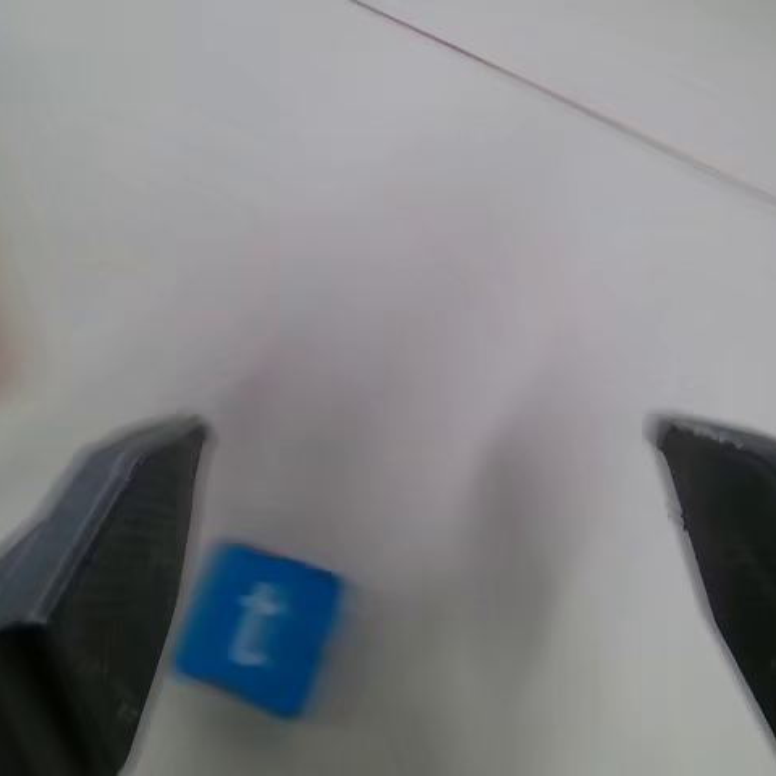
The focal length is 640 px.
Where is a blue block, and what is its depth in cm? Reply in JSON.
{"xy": [259, 626], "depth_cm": 12.6}
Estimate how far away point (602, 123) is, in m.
0.235
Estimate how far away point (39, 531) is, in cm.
6.4
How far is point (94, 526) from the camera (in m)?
0.063
